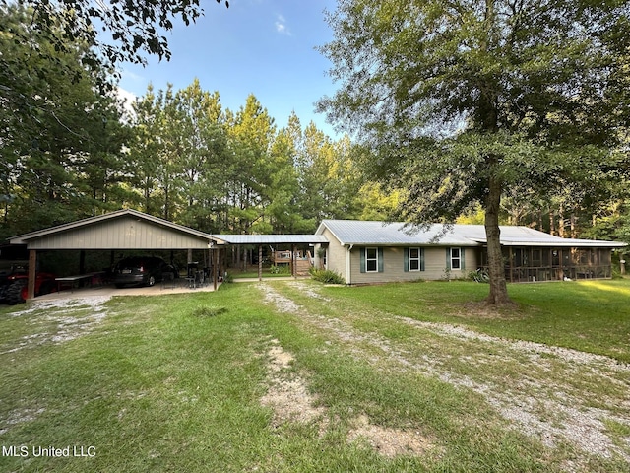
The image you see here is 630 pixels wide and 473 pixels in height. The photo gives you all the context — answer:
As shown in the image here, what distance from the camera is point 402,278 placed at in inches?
579

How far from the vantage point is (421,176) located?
628 centimetres

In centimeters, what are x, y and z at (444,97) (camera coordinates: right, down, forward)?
(352, -379, 757)

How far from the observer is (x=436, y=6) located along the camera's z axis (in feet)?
20.1

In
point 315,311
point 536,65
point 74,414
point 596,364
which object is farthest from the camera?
point 315,311

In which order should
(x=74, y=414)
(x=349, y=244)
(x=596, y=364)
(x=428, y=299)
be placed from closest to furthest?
(x=74, y=414) < (x=596, y=364) < (x=428, y=299) < (x=349, y=244)

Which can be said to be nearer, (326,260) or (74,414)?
(74,414)

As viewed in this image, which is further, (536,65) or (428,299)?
(428,299)

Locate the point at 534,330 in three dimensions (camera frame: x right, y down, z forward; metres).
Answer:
(4.58, 1.97, 5.82)

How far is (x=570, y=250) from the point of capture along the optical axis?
57.1 ft

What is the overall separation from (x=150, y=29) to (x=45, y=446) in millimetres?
4168

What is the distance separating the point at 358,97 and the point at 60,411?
813 cm

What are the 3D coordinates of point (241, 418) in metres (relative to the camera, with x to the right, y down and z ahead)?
(-0.72, 1.77, 2.72)

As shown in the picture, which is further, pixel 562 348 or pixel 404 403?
pixel 562 348

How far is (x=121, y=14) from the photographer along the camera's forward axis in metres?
3.01

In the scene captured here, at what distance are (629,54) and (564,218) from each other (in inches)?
926

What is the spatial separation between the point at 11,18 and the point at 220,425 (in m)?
5.79

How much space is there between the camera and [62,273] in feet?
45.2

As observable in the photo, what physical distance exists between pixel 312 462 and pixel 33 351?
17.4 feet

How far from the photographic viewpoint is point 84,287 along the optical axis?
12.1 meters

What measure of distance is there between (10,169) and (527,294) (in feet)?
45.9

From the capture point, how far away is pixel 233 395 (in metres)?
3.15

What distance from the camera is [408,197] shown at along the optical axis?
31.0ft
